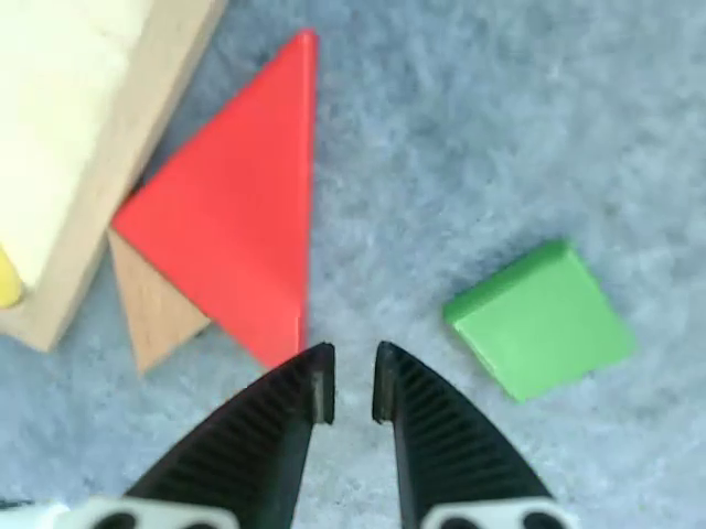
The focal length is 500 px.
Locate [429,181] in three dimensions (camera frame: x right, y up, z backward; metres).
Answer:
(0.015, 0.020, -0.119)

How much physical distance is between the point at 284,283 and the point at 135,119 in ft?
0.17

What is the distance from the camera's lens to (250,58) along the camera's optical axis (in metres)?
0.11

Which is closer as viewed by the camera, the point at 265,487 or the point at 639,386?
the point at 265,487

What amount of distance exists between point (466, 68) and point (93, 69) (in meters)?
0.08

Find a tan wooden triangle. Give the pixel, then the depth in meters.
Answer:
(154, 315), 0.137 meters

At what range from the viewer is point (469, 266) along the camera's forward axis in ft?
0.42

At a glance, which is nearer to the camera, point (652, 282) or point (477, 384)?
point (652, 282)

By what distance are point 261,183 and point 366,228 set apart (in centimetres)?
2.9

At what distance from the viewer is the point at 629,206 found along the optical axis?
0.12 m

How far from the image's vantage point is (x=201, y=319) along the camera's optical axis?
136mm

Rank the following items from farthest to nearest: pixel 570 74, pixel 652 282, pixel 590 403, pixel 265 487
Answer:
pixel 590 403
pixel 652 282
pixel 570 74
pixel 265 487

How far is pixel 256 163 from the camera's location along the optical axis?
0.372 ft

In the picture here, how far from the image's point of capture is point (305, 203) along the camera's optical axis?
11.7 cm

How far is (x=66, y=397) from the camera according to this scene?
167 mm

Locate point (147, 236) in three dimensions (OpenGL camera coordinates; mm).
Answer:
(-55, 7, -126)

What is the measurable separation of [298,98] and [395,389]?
0.218 feet

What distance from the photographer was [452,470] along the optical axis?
86 millimetres
